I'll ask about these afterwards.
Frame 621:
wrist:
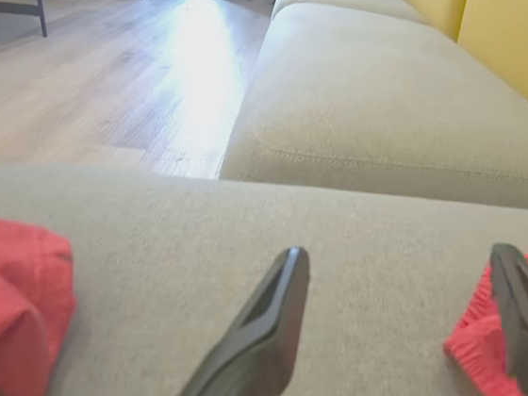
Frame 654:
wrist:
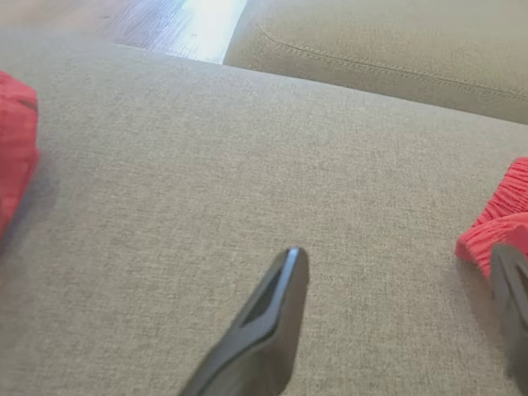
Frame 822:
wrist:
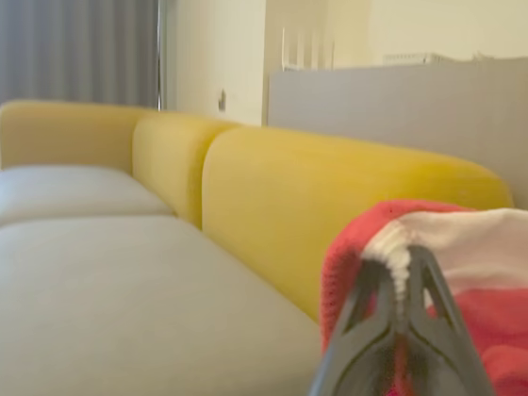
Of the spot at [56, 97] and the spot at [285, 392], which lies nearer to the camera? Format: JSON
{"answer": "spot at [285, 392]"}
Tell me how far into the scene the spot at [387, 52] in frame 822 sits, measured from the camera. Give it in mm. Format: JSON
{"answer_mm": 1654}
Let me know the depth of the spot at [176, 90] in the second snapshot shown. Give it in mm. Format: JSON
{"answer_mm": 332}
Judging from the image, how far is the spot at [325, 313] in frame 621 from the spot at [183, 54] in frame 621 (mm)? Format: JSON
{"answer_mm": 1991}
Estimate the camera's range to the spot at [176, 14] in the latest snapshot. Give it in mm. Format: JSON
{"answer_mm": 3232}
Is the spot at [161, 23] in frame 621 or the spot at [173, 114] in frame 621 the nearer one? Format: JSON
{"answer": "spot at [173, 114] in frame 621"}
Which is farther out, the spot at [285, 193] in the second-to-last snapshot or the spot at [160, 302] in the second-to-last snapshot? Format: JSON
{"answer": "spot at [285, 193] in the second-to-last snapshot"}
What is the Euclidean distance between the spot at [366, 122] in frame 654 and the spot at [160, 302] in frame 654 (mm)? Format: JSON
{"answer_mm": 196}
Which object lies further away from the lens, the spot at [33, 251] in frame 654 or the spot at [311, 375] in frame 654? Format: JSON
{"answer": "spot at [33, 251] in frame 654"}
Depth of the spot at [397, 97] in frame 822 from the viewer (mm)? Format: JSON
{"answer_mm": 1213}
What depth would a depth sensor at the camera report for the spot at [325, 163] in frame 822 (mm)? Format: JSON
{"answer_mm": 993}
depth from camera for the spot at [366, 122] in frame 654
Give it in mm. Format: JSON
{"answer_mm": 323}
